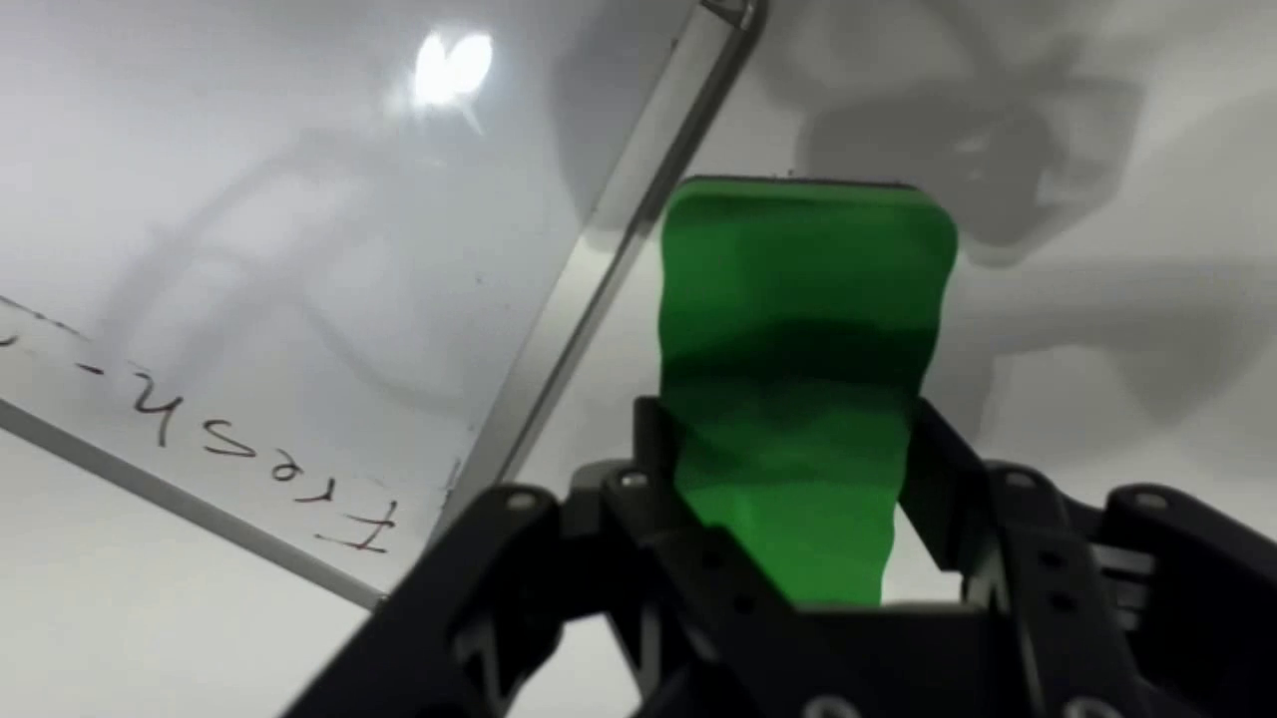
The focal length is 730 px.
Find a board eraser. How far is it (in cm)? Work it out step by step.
Position in the image: (808, 269)
Opposite edges: (660, 386), (917, 399)
Size in the image = √((917 − 660)² + (399 − 386)²) = 257 px
Real size ≈ 5.2 cm
Distance = focal length × real size ÷ size in the image = 730 × 5.2 ÷ 257 = 14.8 cm
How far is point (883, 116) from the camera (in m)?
0.187
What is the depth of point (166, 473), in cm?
29.2
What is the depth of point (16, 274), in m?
0.256
